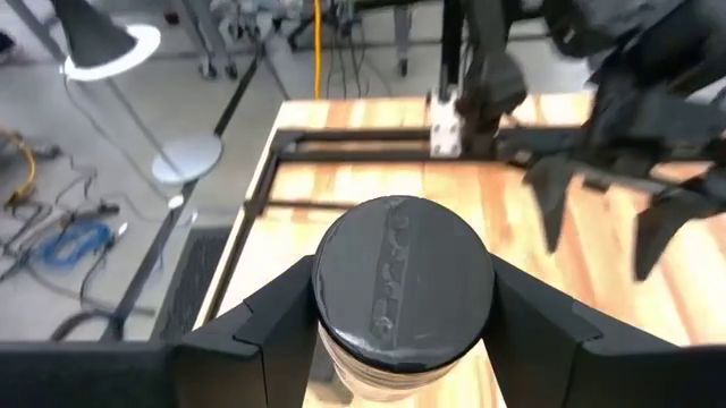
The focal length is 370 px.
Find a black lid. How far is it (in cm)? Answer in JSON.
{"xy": [404, 273], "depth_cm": 8.8}
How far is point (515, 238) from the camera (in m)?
0.540
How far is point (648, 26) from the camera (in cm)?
30.4
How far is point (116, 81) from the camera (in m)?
2.746
